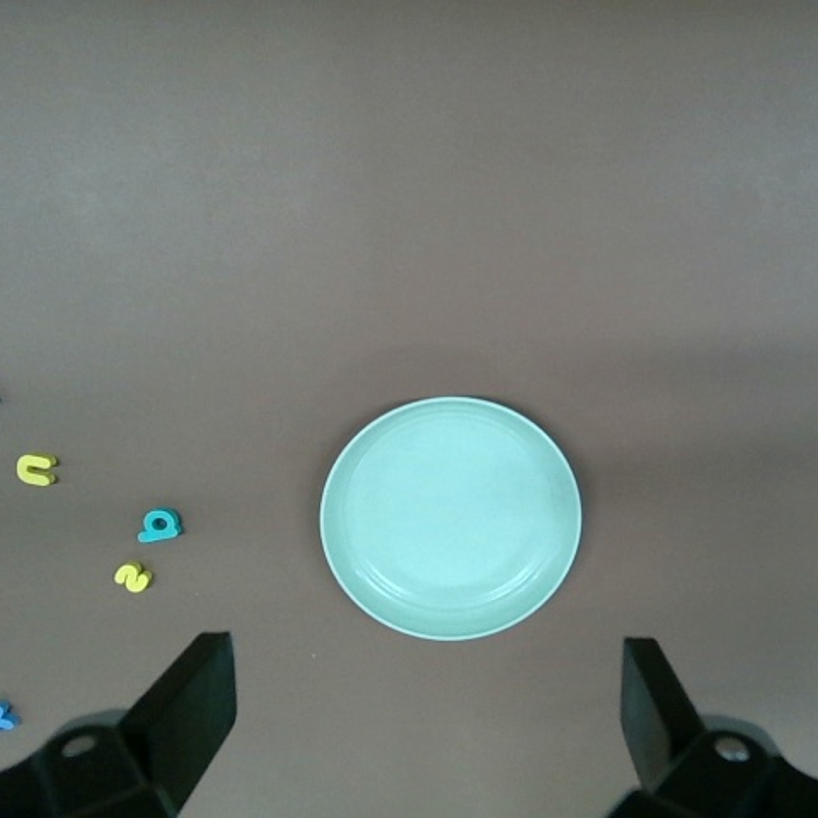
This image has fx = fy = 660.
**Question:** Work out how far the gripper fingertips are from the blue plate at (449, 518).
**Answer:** About 35.9 centimetres.

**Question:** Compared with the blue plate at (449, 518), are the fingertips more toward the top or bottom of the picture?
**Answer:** Bottom.

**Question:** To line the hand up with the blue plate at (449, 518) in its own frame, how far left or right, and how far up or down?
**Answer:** Left by 0.9 centimetres, down by 6.6 centimetres.

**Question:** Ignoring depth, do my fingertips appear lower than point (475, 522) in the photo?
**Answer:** Yes.

